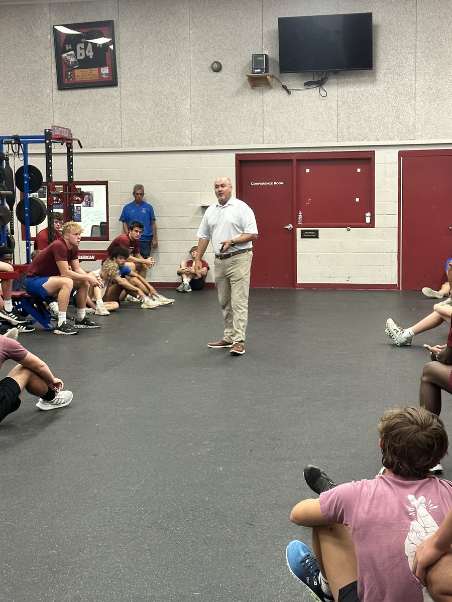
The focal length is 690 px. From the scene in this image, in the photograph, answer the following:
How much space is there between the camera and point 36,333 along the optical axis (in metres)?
7.65

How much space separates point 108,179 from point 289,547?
10.8 m

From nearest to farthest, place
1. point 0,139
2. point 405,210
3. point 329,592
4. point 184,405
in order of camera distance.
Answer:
point 329,592, point 184,405, point 0,139, point 405,210

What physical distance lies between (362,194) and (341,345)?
18.2 ft

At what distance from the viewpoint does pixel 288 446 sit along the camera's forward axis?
377 centimetres

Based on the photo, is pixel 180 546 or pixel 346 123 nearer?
pixel 180 546

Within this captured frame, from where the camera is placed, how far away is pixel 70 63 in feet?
40.2

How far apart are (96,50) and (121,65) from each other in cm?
53

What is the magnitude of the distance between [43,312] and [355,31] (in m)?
6.85

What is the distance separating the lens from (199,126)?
11914 mm

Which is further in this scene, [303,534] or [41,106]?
[41,106]

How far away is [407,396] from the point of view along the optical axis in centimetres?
472

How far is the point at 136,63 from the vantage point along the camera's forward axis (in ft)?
39.4

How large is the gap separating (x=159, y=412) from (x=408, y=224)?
7.96 meters

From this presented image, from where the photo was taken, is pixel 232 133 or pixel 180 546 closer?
pixel 180 546

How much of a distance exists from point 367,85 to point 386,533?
10538mm

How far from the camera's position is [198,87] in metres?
11.8

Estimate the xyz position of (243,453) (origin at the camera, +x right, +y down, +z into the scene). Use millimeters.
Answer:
(92, 808, 3672)

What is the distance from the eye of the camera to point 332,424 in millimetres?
4125

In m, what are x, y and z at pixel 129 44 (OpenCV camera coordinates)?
(-1.67, -4.45, 11.98)

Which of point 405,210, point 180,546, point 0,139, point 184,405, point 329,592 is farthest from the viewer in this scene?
point 405,210

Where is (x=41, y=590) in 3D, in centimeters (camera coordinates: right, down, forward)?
(-62, 98, 234)

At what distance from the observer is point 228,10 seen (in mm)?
11570
